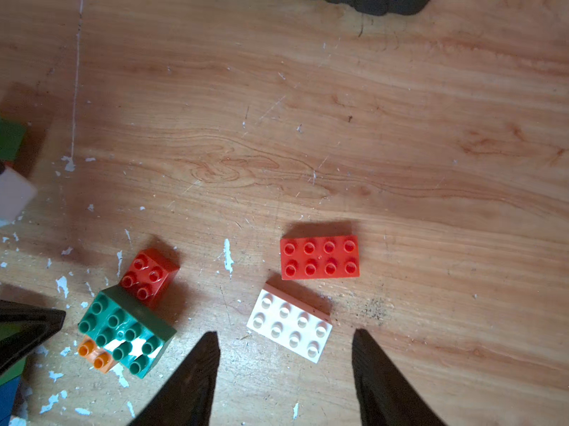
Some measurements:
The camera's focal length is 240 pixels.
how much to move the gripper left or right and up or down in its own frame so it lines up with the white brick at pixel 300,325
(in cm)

0.9 to the right, 7.7 down

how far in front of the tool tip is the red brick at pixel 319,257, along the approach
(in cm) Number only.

9.7

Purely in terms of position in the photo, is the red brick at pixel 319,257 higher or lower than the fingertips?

higher

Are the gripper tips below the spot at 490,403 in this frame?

no

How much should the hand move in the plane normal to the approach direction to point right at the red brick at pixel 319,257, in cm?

2.5 to the right, 3.4 down

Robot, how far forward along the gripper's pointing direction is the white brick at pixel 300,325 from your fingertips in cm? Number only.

7.0

